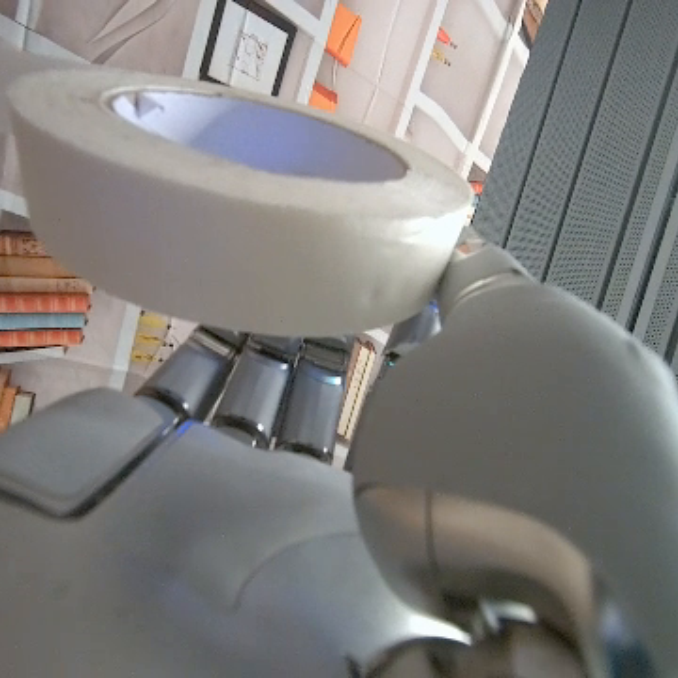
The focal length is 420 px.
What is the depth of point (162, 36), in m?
0.473
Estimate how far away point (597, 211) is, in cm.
128.1
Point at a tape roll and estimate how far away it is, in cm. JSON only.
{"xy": [264, 219], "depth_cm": 7.0}
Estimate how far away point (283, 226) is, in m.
0.071
